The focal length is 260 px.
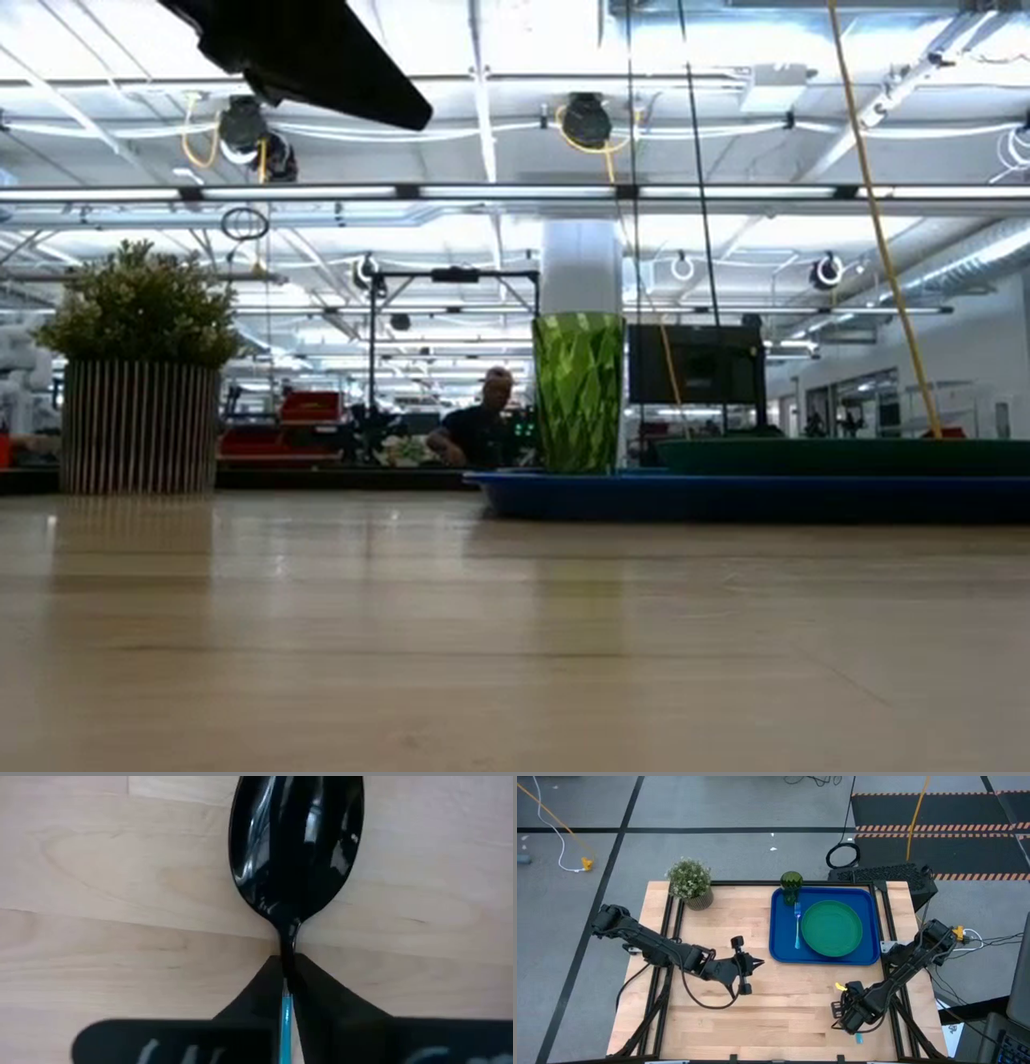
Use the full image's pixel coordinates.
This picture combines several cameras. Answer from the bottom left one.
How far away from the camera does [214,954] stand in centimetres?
9.8

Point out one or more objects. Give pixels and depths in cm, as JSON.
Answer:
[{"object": "spoon", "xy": [295, 848], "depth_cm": 8.4}]

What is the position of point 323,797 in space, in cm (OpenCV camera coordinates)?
(2.1, -3.8, 7.9)

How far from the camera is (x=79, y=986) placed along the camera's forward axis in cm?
10.4

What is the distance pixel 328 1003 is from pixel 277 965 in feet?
0.10

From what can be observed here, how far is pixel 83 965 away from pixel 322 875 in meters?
0.10

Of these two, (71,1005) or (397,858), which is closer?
(397,858)

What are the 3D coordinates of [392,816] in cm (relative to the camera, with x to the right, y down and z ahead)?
(4.3, -3.3, 8.2)

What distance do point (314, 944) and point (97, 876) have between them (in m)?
0.08

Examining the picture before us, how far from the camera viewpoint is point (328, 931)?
0.10m

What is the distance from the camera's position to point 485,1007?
10.4 centimetres

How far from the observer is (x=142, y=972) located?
0.333ft

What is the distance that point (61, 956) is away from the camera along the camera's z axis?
0.327 ft

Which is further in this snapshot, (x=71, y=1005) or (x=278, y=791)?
(x=71, y=1005)

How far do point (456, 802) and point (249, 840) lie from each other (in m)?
0.07

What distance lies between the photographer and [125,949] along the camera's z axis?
98mm

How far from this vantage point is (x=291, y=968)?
93 mm

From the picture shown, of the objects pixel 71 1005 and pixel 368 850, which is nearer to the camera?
pixel 368 850
